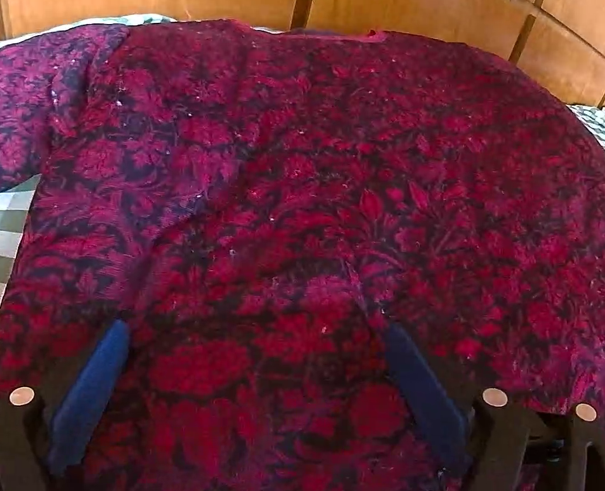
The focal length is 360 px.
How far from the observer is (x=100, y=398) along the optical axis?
76mm

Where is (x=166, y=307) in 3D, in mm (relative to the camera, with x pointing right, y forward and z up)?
(-42, 106, -20)

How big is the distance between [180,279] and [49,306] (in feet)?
0.144

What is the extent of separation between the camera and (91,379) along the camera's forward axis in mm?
72

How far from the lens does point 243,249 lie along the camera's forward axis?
0.121 metres

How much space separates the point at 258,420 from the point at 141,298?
0.053 m

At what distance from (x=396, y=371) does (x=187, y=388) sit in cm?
5.9

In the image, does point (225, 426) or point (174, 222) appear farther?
point (174, 222)

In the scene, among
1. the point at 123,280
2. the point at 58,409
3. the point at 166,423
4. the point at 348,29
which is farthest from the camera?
the point at 348,29

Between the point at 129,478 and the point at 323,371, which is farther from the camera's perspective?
the point at 323,371

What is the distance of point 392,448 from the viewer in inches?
3.39

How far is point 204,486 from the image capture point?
0.073 meters

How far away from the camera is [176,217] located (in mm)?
125

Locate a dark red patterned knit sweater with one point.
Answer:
(318,200)

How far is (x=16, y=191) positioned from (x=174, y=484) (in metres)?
0.144

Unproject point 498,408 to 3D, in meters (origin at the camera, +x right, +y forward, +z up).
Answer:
(0.047, 0.070, -0.038)

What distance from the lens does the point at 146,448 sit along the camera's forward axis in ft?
0.251

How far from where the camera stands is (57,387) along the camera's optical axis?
0.064m
